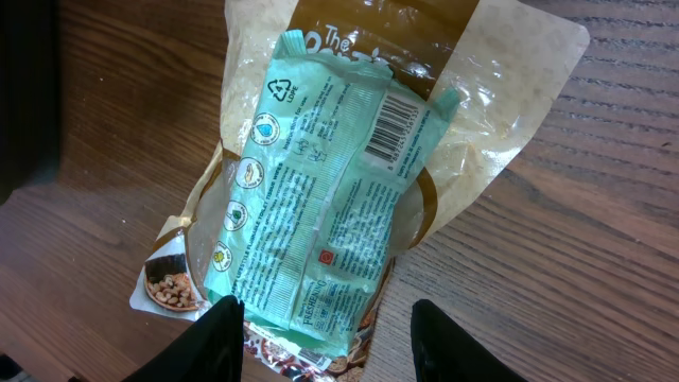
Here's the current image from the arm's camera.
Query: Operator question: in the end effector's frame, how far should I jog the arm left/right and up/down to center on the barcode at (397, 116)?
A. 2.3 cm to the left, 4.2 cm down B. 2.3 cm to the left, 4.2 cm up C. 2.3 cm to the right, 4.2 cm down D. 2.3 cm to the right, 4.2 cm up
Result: D. 2.3 cm to the right, 4.2 cm up
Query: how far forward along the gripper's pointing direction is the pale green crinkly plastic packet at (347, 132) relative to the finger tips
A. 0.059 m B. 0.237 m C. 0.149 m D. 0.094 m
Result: A. 0.059 m
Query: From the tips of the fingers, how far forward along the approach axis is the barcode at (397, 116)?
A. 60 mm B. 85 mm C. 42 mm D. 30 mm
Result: A. 60 mm
